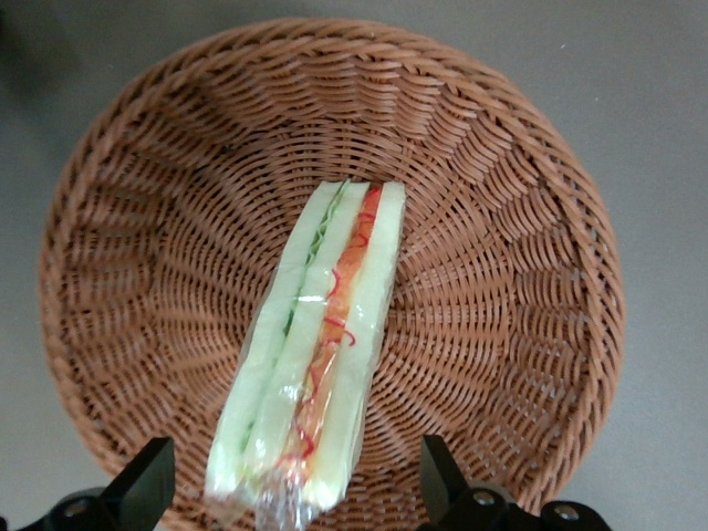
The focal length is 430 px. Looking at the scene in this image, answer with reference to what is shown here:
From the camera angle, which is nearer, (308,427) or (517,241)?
(308,427)

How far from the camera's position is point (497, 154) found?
0.667ft

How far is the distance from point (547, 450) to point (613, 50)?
0.21m

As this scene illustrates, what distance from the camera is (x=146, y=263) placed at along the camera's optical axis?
0.825 ft

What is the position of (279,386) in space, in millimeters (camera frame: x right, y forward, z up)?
(-28, 157, -42)

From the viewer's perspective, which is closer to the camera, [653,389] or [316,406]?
[316,406]

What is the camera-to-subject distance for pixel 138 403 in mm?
253

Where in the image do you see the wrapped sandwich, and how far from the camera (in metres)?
(315,354), 0.163 metres

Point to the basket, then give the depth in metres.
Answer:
[531, 221], 0.211 metres

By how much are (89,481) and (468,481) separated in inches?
12.14

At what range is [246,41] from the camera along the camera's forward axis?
19.1 cm

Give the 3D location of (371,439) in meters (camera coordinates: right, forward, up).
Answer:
(0.009, 0.265, -0.104)

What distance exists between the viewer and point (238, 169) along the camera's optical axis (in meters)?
0.24

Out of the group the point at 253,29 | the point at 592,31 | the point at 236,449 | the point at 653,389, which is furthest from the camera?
the point at 653,389

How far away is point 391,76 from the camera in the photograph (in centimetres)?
19.5

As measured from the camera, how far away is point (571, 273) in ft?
0.67

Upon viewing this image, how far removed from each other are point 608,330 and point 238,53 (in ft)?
0.69

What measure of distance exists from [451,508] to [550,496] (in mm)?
146

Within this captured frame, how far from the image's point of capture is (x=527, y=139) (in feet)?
0.61
